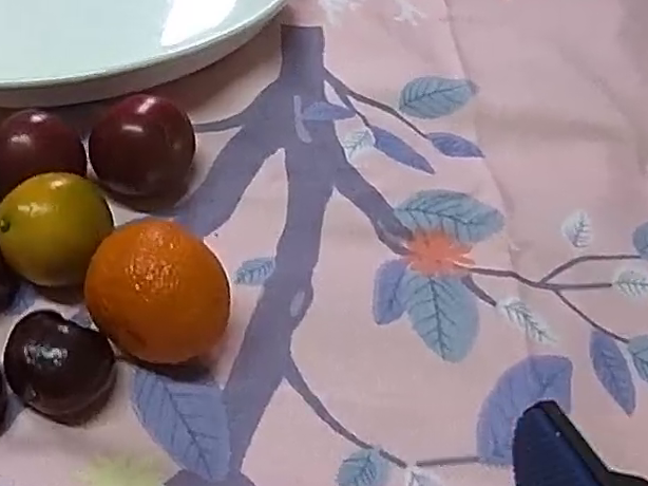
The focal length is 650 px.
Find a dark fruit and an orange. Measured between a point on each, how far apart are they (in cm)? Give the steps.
Dark fruit: at (57, 367), depth ≈ 18.0 cm
Orange: at (157, 291), depth ≈ 18.4 cm
Gap in the image plane ≈ 3.7 cm
Depth gap = 18.4 - 18.0 = 0.4 cm
Distance = √(gap in the image plane² + depth gap²) = √(3.7² + 0.4²) = 3.7 cm
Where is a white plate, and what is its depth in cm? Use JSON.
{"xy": [45, 0], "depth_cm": 36.0}
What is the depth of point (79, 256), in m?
0.206
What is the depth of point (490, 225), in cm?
24.4
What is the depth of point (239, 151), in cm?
27.6
